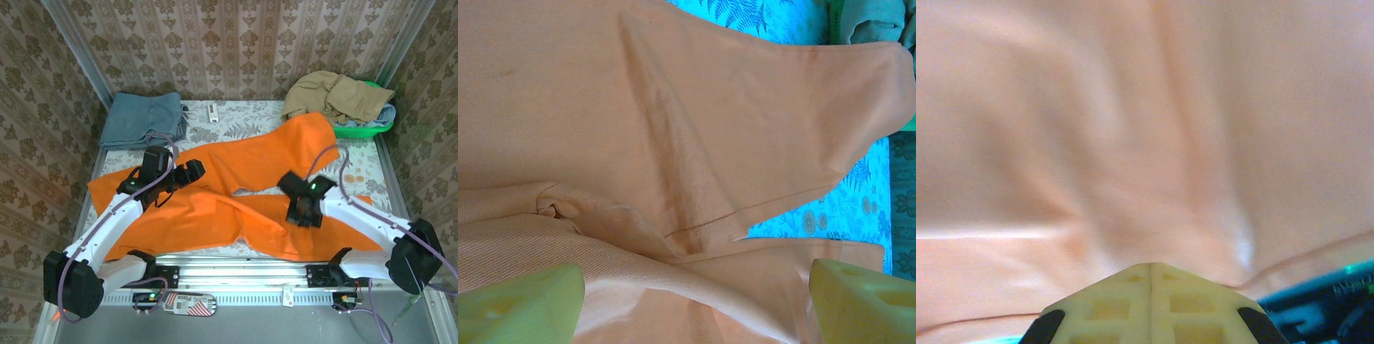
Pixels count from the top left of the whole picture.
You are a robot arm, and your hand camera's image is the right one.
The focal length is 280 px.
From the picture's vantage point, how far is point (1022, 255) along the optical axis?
167 mm

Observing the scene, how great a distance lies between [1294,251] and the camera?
172 mm

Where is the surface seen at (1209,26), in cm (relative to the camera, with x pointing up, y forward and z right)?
(6.5, 12.5, 2.8)

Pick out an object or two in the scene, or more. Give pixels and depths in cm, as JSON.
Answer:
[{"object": "trousers", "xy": [1131, 107], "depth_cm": 13.7}]

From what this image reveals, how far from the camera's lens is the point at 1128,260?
6.72 inches

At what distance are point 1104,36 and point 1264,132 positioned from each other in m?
0.092

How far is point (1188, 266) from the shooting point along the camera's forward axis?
0.174m

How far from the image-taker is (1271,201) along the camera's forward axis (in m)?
0.159

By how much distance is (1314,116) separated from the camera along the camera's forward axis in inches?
5.56

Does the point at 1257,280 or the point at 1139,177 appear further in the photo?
the point at 1257,280

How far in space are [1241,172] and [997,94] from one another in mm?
130

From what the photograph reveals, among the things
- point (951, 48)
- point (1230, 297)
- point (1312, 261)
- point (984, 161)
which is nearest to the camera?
point (1230, 297)

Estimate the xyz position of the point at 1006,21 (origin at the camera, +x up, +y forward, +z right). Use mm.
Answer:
(66, 122, -62)

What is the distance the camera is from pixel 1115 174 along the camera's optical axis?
0.492 ft

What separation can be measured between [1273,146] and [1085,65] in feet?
0.340

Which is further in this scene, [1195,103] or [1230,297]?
[1195,103]

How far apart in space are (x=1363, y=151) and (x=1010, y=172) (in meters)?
0.189

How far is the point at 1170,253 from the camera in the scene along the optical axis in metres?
0.170
